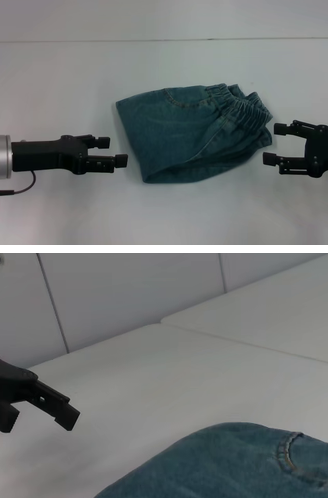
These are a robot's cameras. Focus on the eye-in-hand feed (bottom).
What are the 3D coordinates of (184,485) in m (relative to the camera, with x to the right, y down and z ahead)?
(0.016, 0.086, 0.375)

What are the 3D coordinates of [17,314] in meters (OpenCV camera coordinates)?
(-0.260, -0.108, 0.832)

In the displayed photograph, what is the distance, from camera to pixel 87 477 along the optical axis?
480mm

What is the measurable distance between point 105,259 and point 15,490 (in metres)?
0.519

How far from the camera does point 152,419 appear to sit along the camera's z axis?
0.568 m

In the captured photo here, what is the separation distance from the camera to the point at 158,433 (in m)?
0.532

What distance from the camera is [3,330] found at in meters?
0.829

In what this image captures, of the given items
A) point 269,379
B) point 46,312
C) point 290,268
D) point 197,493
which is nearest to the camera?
point 197,493

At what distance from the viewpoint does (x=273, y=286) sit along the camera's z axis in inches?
40.60

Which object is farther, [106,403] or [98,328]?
[98,328]

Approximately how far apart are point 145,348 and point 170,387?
0.644 feet

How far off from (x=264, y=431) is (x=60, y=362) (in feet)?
1.716

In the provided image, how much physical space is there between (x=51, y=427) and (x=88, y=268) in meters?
0.370

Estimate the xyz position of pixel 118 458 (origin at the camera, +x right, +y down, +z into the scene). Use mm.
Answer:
(-48, 88, 502)

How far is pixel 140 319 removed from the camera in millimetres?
958

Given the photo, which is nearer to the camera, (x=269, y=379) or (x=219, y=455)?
(x=219, y=455)

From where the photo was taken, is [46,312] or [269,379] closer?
[269,379]

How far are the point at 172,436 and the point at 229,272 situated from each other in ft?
1.963

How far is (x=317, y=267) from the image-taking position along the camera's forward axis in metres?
1.100

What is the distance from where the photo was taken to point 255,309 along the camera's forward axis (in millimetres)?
902

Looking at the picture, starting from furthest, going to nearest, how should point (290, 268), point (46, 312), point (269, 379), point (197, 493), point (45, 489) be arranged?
1. point (290, 268)
2. point (46, 312)
3. point (269, 379)
4. point (45, 489)
5. point (197, 493)

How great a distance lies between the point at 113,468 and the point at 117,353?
0.380m

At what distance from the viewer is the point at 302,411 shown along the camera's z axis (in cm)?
51.1
